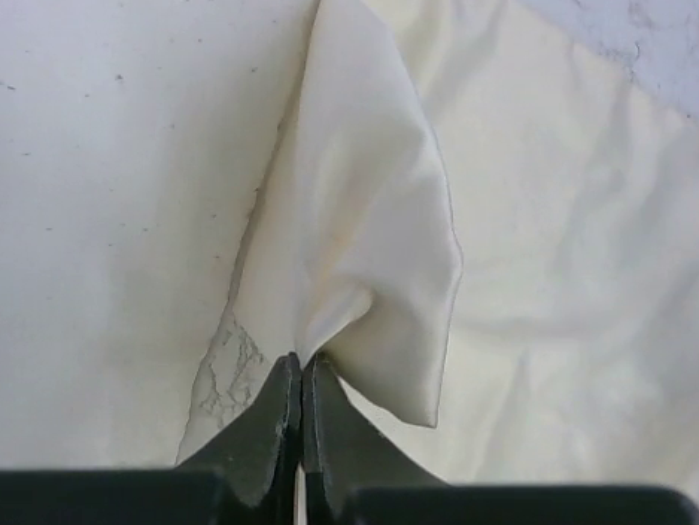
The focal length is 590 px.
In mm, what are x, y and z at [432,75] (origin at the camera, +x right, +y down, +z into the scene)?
(53, -120, 388)

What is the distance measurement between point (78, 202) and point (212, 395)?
127mm

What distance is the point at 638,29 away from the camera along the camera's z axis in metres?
0.456

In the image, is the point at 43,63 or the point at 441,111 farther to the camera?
the point at 441,111

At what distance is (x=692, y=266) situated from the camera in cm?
45.3

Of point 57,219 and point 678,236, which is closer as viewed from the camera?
point 57,219

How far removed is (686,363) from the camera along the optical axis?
0.443 m

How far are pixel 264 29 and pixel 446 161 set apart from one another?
139 millimetres

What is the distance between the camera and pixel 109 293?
0.999 ft

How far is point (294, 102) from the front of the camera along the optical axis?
0.353 meters

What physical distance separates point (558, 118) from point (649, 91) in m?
0.088

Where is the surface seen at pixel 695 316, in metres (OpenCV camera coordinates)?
(0.257, 0.041, 0.450)

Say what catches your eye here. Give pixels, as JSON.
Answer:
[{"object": "whiter pillow", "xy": [382, 190]}]

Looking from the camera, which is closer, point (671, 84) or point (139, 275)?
point (139, 275)

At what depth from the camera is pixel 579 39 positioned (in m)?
0.434

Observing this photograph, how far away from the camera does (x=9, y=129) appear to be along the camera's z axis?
29.6cm

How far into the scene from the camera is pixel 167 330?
0.313m

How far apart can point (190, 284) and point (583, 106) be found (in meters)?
0.302
